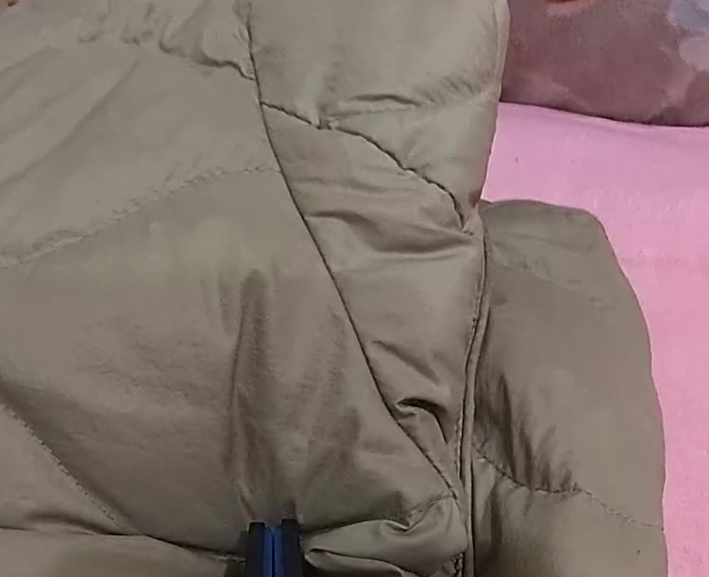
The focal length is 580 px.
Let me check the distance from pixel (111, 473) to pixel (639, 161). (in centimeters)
I get 35.8 cm.
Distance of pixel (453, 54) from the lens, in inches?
5.8 in from the camera.
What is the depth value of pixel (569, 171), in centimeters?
Close to 33.0 cm.
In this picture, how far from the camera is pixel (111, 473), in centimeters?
It's roughly 10.3 cm from the lens.
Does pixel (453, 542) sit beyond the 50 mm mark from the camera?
Yes.
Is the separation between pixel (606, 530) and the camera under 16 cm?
Yes.
